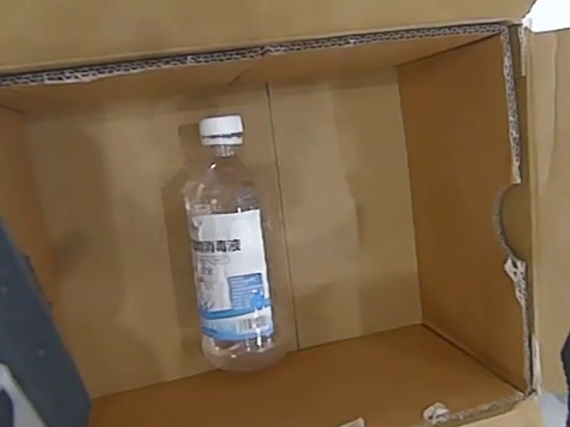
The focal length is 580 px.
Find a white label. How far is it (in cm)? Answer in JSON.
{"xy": [227, 242], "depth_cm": 37.0}
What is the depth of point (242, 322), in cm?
38.6
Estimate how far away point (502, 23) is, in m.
0.322
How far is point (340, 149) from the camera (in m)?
0.473
